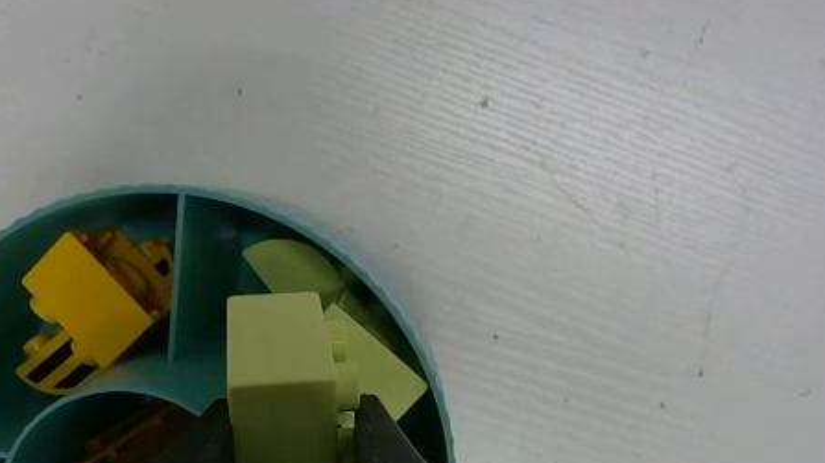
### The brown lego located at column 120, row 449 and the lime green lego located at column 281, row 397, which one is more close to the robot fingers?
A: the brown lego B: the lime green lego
B

